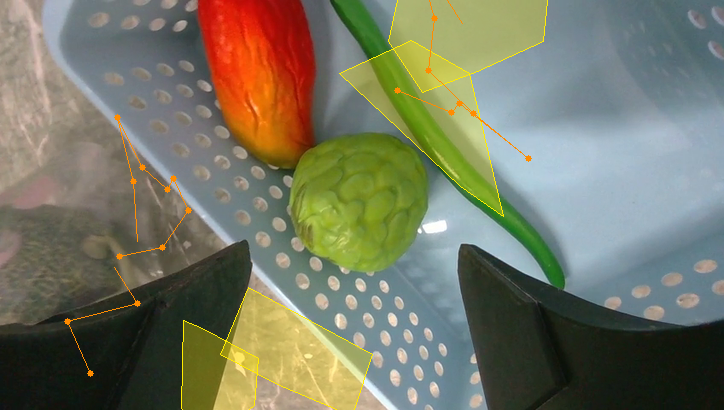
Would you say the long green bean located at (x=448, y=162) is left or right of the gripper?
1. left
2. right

2

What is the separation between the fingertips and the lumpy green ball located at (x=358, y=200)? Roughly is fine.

1 in

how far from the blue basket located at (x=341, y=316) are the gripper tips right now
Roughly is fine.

3 in

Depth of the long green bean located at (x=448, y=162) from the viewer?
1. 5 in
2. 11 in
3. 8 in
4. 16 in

3

